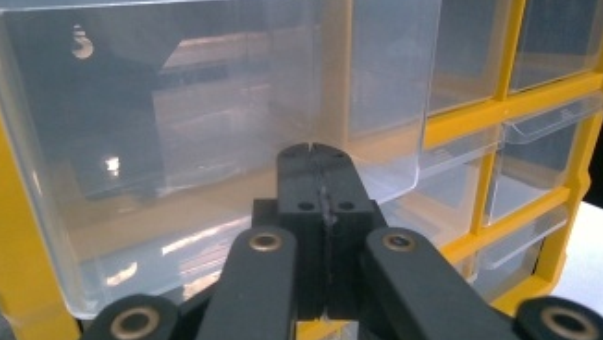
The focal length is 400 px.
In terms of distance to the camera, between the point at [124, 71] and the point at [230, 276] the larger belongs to the point at [124, 71].
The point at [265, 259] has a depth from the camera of 70 millimetres.
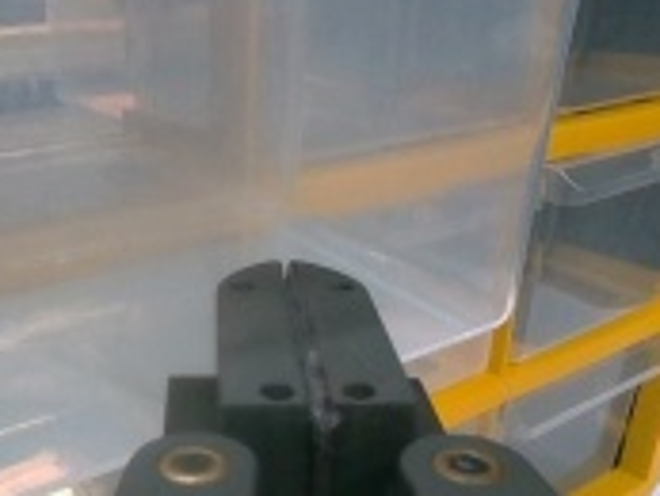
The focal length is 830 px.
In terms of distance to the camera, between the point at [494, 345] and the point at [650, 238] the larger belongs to the point at [650, 238].
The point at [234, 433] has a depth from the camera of 85 millimetres.
